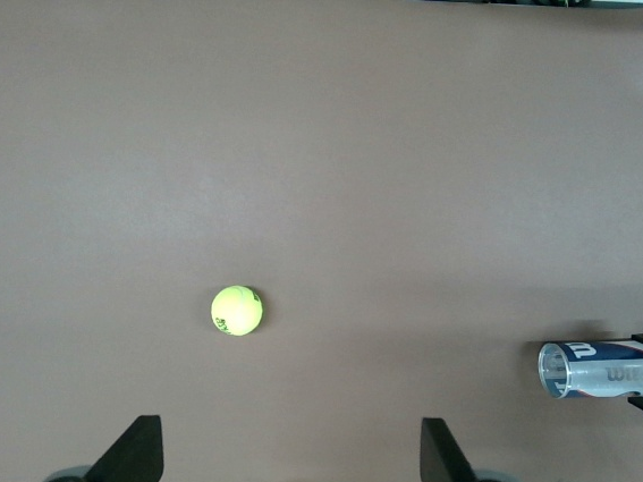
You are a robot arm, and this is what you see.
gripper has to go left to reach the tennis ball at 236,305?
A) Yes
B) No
A)
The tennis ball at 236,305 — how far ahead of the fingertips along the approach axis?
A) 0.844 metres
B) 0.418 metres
B)
